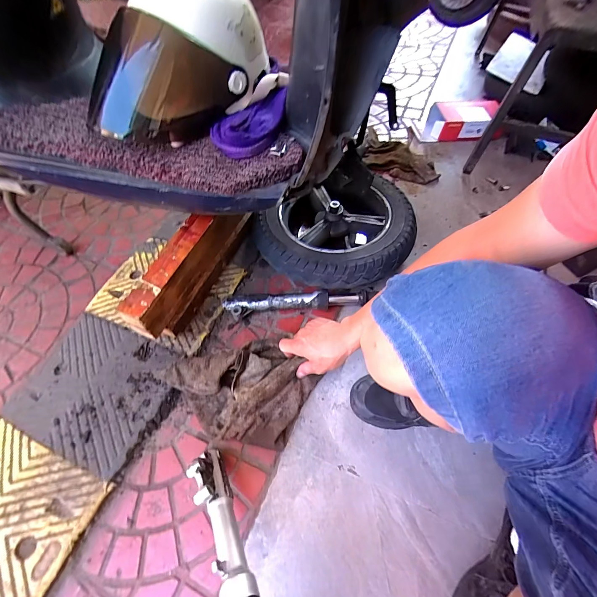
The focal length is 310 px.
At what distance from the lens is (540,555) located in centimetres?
29.3

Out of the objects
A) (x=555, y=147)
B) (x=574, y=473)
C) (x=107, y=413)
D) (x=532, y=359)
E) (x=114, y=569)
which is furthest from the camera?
(x=555, y=147)

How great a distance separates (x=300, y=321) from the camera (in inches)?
27.70

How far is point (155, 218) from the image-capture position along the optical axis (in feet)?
2.971

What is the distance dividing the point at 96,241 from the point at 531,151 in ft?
4.468

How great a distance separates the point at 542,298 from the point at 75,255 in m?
0.986

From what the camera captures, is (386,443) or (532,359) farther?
(386,443)

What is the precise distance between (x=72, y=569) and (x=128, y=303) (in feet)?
1.401

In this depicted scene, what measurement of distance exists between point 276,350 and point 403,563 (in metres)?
0.411

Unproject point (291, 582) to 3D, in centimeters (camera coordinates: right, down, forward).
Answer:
(-1.0, 43.9, 47.7)

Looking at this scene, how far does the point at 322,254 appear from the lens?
67.6cm

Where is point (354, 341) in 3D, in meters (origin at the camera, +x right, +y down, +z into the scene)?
(0.095, 0.074, 0.529)

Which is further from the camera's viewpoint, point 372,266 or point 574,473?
point 372,266

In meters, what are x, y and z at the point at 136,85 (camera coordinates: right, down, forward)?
(-0.285, -0.373, 0.549)

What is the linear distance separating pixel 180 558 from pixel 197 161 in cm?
62.3

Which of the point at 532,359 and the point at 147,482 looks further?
the point at 147,482

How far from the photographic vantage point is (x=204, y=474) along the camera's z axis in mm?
477

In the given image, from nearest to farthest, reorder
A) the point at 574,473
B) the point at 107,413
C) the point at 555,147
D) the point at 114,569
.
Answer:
the point at 574,473 → the point at 114,569 → the point at 107,413 → the point at 555,147

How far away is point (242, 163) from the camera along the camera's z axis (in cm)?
46.9

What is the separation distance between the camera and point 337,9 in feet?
0.850

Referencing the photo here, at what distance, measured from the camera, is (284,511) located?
519 millimetres

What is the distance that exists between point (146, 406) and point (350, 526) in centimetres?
42.4

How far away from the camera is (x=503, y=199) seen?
0.929 m
